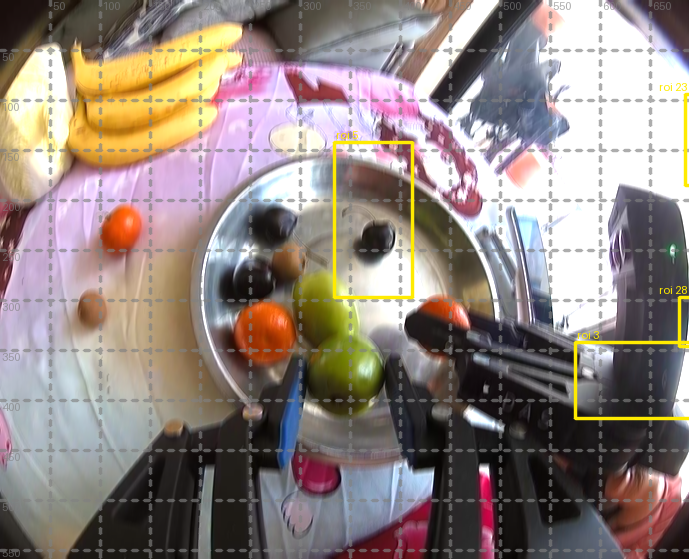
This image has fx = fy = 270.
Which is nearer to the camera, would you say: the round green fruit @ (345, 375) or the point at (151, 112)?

The round green fruit @ (345, 375)

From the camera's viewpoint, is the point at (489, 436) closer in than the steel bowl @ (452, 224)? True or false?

True

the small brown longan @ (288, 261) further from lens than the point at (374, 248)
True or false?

False

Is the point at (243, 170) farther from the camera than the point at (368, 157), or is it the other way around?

The point at (368, 157)

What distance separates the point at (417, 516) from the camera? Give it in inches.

5.6 inches

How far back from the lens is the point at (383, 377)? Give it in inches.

4.5 inches

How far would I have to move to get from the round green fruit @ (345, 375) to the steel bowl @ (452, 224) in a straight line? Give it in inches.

7.2 inches

